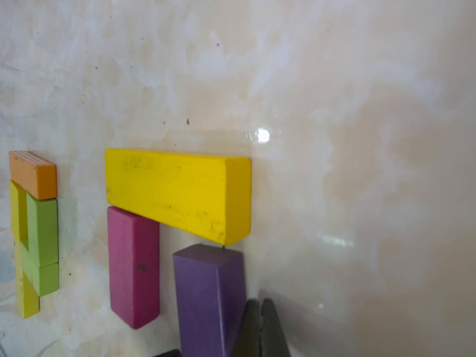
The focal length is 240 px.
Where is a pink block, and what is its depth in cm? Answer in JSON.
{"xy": [133, 231], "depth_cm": 12.5}
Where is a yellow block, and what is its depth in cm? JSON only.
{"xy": [188, 191], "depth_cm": 9.7}
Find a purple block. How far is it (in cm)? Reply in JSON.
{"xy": [208, 267], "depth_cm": 9.2}
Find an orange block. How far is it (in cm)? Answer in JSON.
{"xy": [34, 175], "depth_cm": 21.2}
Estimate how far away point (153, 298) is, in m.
0.138
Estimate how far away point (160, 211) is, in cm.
10.9
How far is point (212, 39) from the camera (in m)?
0.105
